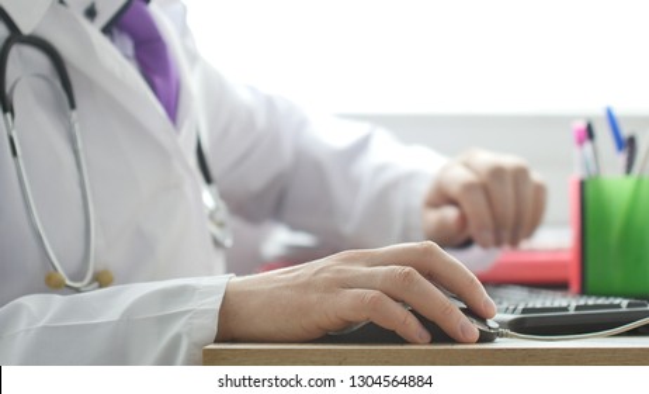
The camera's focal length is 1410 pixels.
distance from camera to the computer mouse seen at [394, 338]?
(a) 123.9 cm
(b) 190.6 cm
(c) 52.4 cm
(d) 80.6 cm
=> (d) 80.6 cm
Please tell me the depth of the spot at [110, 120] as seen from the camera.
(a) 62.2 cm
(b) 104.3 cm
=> (b) 104.3 cm
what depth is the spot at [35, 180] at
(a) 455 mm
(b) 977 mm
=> (b) 977 mm
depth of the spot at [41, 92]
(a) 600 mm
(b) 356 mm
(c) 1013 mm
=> (c) 1013 mm
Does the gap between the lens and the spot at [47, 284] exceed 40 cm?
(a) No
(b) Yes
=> (b) Yes
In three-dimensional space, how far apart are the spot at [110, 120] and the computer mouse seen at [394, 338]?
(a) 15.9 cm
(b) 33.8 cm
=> (b) 33.8 cm
